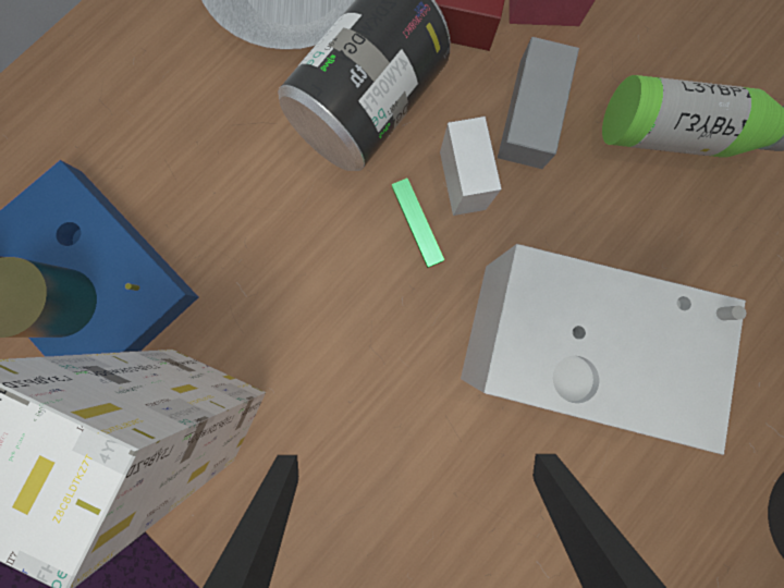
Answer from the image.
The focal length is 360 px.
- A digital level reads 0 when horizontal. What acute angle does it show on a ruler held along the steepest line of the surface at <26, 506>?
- 0°
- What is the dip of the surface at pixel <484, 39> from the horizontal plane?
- 90°
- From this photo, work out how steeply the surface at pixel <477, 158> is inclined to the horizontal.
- 0°
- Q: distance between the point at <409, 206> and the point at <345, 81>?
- 10 centimeters
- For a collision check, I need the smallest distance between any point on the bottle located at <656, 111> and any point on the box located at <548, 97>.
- 4 centimeters
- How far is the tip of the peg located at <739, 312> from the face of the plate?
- 1 centimeter
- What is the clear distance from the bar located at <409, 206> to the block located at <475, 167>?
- 2 centimeters
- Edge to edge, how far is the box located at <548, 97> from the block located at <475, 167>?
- 2 centimeters
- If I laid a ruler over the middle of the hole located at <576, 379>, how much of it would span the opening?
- 3 centimeters
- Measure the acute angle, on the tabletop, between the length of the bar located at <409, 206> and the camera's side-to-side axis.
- 67°
